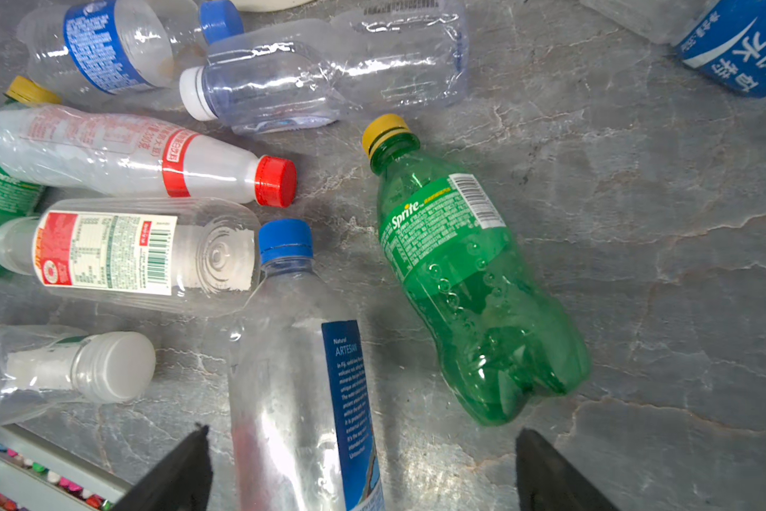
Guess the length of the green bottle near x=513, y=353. 15.4 cm
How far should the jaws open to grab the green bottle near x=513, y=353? 5.3 cm
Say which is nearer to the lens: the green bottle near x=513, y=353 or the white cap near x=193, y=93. The green bottle
